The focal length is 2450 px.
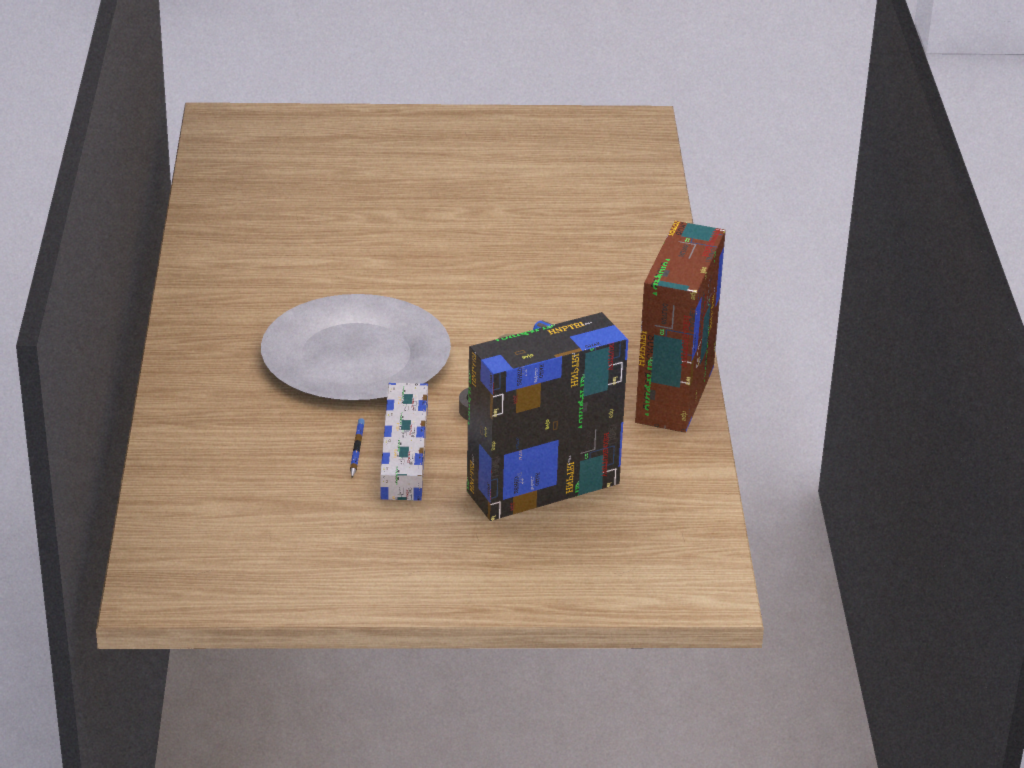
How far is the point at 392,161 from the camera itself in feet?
11.202

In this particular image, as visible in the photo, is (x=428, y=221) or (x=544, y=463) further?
(x=428, y=221)

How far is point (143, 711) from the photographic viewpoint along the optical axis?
3290 mm

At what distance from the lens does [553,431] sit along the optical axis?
272.2 cm

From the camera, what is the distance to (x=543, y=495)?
276.8 cm

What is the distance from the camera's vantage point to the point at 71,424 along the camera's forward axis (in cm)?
260.4

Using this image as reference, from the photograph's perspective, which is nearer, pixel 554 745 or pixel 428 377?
pixel 428 377

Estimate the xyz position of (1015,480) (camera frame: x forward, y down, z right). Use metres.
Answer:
(2.670, 0.105, 0.549)

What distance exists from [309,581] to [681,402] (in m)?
0.511

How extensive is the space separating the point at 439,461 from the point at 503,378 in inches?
9.09

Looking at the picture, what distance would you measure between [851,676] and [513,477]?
3.529ft

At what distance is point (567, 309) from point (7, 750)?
41.34 inches

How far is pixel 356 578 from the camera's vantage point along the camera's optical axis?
2.664 meters

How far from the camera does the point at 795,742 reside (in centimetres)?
350.6

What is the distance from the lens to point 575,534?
2737 mm

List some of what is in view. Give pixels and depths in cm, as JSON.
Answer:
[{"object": "plate", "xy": [354, 346], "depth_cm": 302.7}]

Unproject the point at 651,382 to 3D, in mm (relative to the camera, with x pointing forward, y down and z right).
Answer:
(2874, -2, 164)

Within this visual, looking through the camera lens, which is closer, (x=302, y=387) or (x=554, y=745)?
(x=302, y=387)
